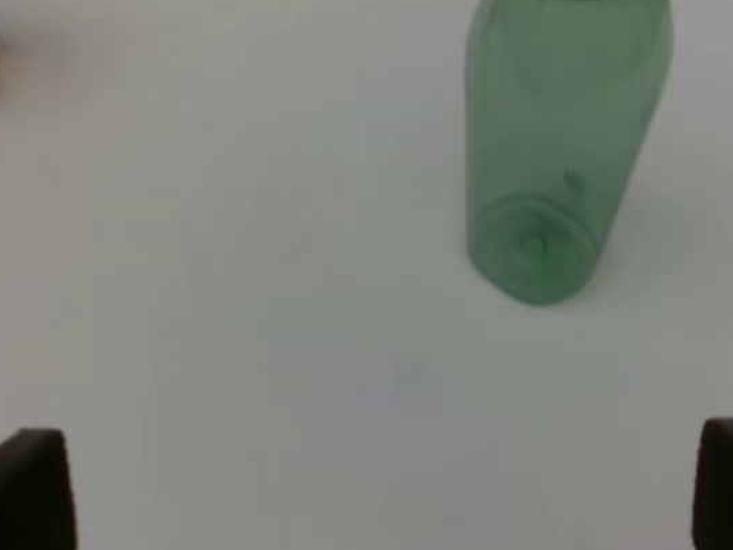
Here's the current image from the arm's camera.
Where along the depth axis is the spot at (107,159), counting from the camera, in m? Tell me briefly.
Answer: The depth of the spot at (107,159) is 0.430 metres.
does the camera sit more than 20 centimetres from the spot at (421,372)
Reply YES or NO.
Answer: YES
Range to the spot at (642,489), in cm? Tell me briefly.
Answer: The range from the camera to the spot at (642,489) is 35.0 centimetres.
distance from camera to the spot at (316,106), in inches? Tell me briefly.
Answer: The range from the camera to the spot at (316,106) is 17.4 inches.
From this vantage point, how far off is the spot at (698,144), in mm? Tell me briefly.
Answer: The depth of the spot at (698,144) is 427 millimetres.
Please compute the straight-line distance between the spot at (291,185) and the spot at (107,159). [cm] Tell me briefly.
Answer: The spot at (291,185) and the spot at (107,159) are 9.9 centimetres apart.
